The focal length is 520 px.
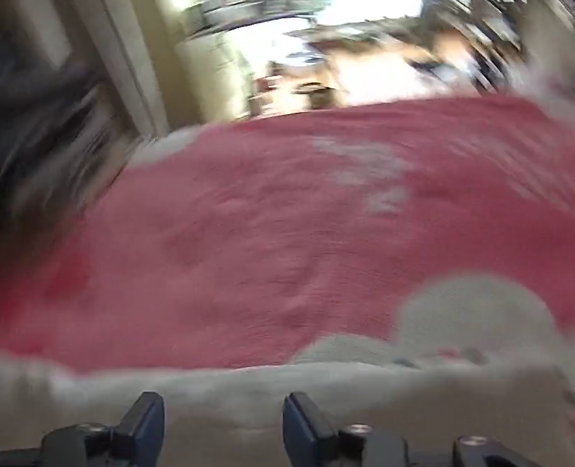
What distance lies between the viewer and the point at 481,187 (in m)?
0.428

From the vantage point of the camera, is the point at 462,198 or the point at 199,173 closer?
the point at 462,198

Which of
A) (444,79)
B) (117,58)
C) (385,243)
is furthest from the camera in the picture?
(444,79)

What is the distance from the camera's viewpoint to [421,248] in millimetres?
378

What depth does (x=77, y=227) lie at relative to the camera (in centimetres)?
54.8

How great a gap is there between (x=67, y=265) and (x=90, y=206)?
11.3 cm

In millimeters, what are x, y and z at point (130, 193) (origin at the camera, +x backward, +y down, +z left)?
(-590, -49, 181)

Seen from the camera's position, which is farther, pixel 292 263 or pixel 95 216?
pixel 95 216

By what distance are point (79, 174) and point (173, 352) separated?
0.980 ft

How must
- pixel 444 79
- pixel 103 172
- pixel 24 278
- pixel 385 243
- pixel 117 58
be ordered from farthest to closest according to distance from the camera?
pixel 444 79
pixel 117 58
pixel 103 172
pixel 24 278
pixel 385 243

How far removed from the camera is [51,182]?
0.513 m

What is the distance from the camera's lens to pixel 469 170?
453 mm

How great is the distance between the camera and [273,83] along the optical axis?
105.08 inches

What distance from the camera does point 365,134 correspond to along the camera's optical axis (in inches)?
22.30

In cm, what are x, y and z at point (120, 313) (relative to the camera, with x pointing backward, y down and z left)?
(-40.2, 6.3, 13.3)

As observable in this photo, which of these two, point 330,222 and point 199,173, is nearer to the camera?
point 330,222

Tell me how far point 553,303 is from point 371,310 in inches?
4.73

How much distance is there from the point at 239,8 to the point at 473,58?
3.254 ft

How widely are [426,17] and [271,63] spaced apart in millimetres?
1009

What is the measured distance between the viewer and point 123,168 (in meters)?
0.637

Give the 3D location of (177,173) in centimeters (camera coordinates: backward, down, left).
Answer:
(-60.2, -7.1, 12.7)

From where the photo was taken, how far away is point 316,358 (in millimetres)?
312

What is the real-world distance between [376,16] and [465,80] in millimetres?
1110
